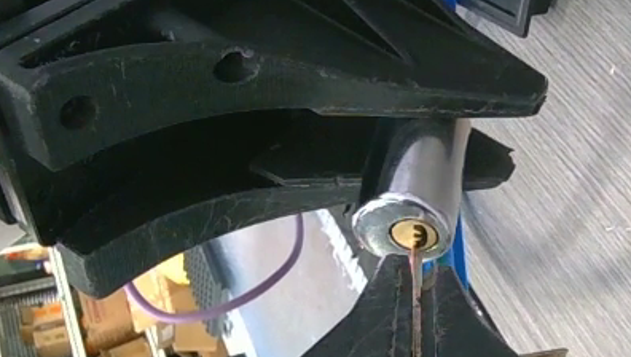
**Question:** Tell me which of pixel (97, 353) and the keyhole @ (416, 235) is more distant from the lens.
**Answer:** Pixel (97, 353) is further away.

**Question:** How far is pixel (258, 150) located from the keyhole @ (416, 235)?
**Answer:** approx 5.6 centimeters

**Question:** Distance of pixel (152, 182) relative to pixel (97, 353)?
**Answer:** Close to 408.9 centimeters.

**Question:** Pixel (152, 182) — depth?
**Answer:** It's roughly 18.6 centimeters from the lens.

